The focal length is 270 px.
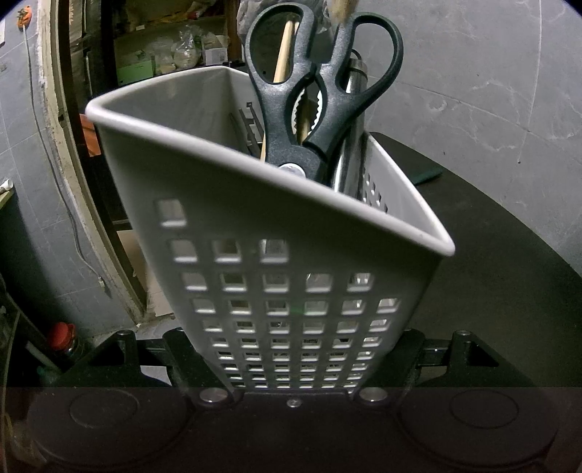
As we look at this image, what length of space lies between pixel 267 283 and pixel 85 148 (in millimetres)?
980

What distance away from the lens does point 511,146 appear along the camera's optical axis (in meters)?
0.319

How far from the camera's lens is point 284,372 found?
3.61 inches

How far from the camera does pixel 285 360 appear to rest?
8.7cm

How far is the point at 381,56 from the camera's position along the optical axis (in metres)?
0.526

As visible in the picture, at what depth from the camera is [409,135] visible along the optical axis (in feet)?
1.796

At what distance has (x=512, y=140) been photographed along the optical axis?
0.312 m

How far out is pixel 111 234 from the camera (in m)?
0.861

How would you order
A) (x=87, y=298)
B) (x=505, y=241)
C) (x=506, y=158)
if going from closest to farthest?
(x=505, y=241) < (x=506, y=158) < (x=87, y=298)

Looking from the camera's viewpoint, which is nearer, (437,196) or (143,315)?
(437,196)

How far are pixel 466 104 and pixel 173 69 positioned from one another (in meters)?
1.890

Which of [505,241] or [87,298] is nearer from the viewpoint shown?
[505,241]

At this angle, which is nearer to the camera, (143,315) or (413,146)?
(413,146)

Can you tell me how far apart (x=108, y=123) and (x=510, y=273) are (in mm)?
354

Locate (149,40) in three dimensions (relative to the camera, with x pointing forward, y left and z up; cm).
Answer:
(126.6, 100.9, 145.1)

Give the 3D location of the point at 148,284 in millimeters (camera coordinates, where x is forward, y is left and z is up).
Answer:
(1212, 725, -174)

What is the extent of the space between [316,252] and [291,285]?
0.040ft

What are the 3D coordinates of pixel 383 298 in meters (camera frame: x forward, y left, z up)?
(0.067, -0.023, -0.012)

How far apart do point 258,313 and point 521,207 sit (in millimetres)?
476

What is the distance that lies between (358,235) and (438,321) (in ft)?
0.643

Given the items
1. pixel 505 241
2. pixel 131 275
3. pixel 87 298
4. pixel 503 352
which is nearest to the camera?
pixel 503 352

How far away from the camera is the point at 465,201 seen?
0.365m

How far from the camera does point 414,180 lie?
401 millimetres
